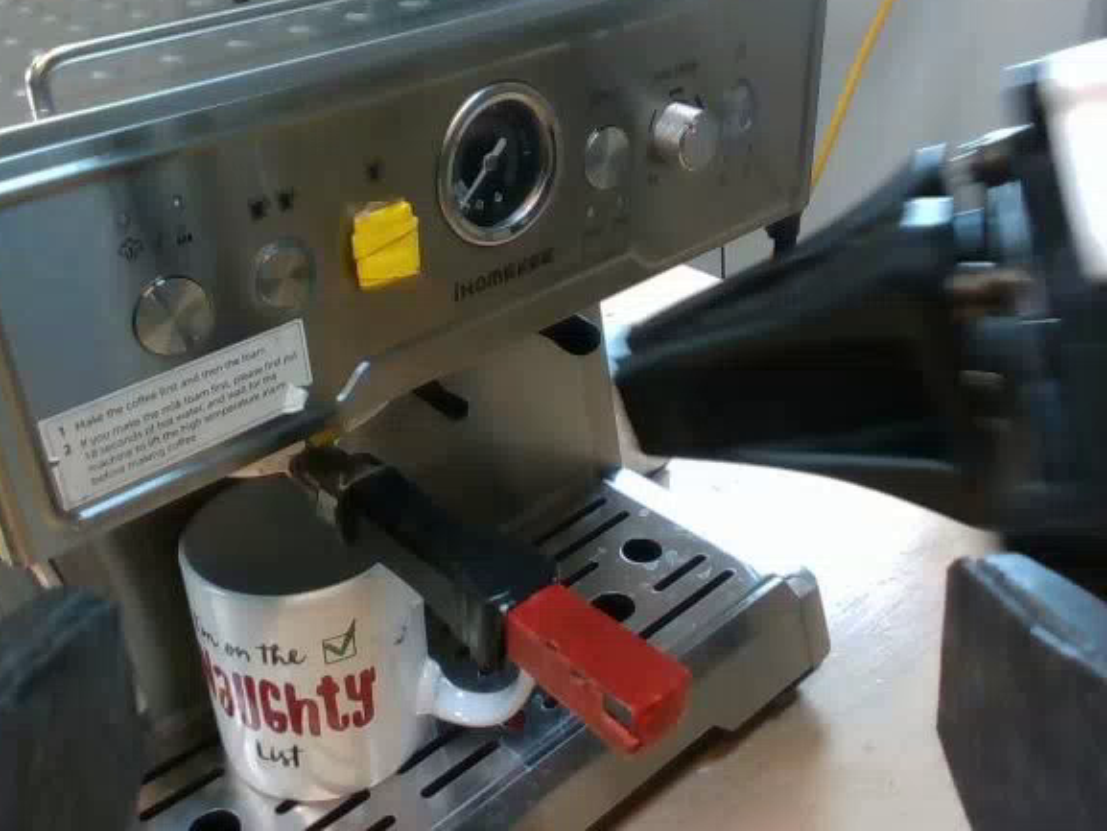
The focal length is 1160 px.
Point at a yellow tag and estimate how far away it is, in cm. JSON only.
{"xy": [384, 242], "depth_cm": 30.5}
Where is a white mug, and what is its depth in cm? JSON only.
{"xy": [282, 678], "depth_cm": 39.3}
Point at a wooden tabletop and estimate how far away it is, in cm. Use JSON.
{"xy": [877, 582], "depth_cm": 59.6}
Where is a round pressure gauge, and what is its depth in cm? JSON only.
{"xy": [497, 162], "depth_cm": 32.9}
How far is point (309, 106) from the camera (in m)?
0.279
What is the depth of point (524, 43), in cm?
31.9
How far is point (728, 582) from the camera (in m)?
0.514
